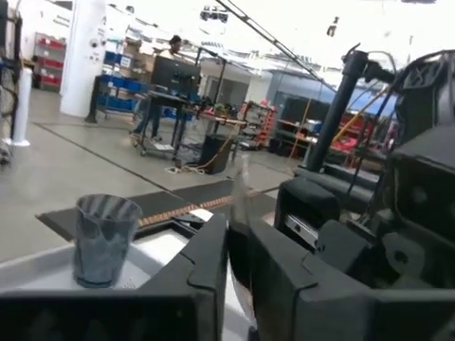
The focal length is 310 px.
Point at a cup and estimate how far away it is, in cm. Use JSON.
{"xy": [95, 261], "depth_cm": 41.0}
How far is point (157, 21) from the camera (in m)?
5.49
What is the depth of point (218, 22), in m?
5.35
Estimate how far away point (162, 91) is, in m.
4.32
